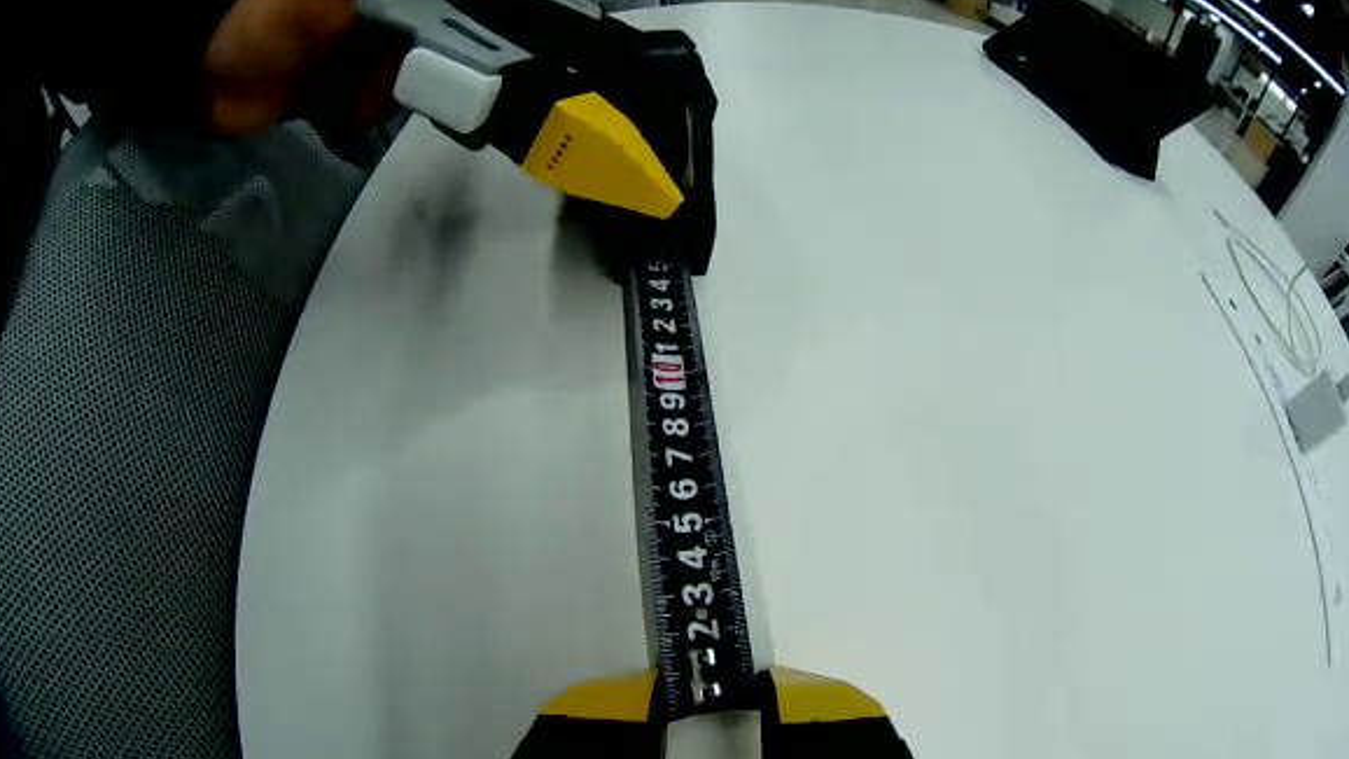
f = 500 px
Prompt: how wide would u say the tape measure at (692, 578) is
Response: I'd say 1.0 inches.

